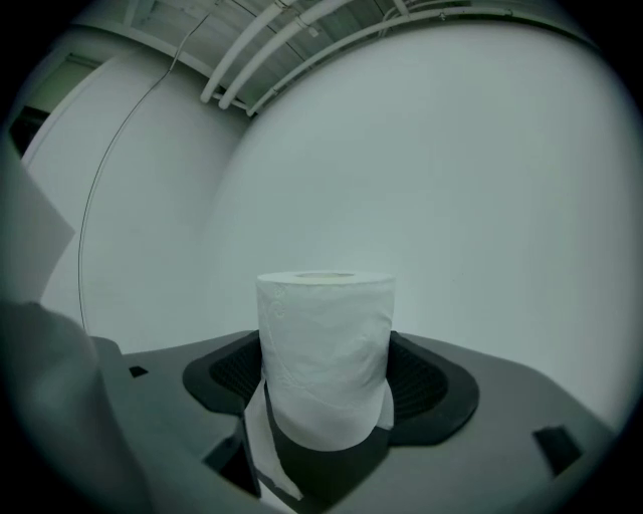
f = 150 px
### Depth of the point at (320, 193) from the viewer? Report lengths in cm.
23.4 cm

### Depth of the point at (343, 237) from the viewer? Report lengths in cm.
18.8 cm

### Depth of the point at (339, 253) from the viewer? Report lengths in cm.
18.7 cm

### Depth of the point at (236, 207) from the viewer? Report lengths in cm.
47.3 cm

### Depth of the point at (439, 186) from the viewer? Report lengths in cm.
13.1 cm

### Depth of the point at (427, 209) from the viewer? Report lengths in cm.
13.5 cm

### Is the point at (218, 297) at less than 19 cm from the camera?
no

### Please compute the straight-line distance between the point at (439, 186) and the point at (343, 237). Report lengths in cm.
12.7 cm

